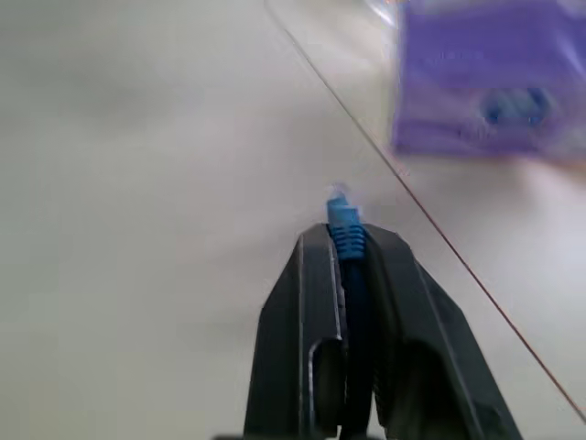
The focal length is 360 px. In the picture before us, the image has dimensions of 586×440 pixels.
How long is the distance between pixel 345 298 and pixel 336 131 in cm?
18.4

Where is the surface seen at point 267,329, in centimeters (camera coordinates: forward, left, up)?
(6.3, 0.4, -1.9)

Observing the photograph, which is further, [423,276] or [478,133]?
[478,133]

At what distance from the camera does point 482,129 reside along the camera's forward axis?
20.3 centimetres

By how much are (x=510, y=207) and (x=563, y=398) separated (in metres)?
0.11

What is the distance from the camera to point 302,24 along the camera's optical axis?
0.31 meters

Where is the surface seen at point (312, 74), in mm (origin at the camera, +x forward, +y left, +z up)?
(270, -18, 108)

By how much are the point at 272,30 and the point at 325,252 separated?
0.28m

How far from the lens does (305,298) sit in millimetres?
65

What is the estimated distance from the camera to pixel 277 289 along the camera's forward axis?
0.228 ft

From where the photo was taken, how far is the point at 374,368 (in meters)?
0.07

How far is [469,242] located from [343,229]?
0.15 meters

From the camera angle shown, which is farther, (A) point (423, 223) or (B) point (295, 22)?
(B) point (295, 22)

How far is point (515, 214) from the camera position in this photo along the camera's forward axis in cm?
21.6

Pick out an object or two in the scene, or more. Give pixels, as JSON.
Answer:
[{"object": "blue Ethernet cable", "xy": [345, 221]}]

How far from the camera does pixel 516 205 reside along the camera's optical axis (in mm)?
220

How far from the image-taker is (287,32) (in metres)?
0.30
